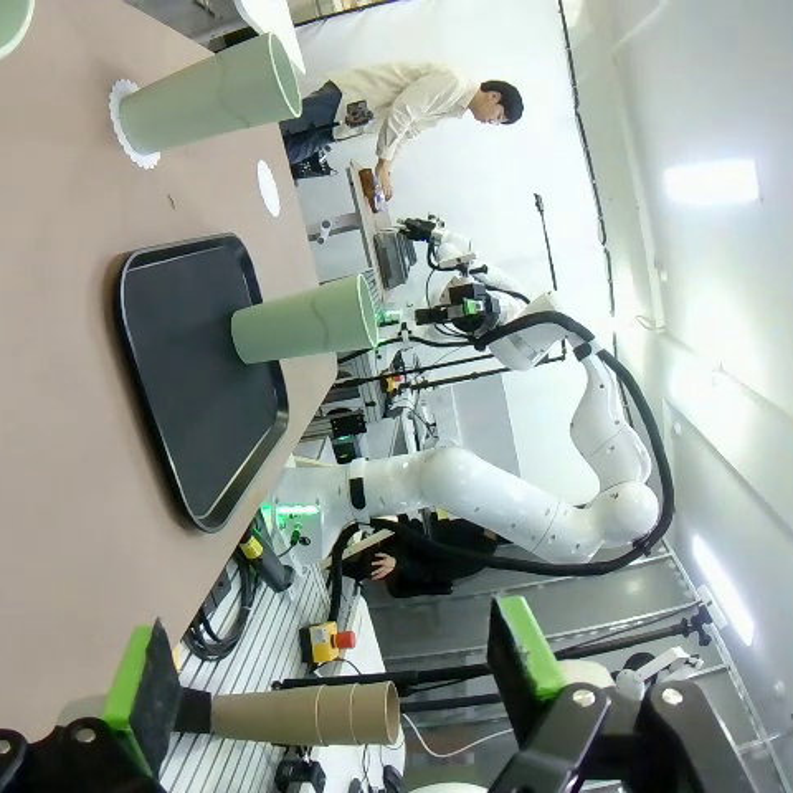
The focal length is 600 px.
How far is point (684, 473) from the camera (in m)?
3.696
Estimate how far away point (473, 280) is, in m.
1.069
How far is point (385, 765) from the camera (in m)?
1.326
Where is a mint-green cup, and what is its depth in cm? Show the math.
Position in the image: (329, 318)
Endpoints: (299, 293), (307, 354)
Span in pixels = sqrt((307 - 299)**2 + (354 - 293)**2) = 62 px
Physical span ~ 6.9 cm
Depth = focal length * physical span / span in pixels = 600 * 6.9 / 62 = 66.8 cm
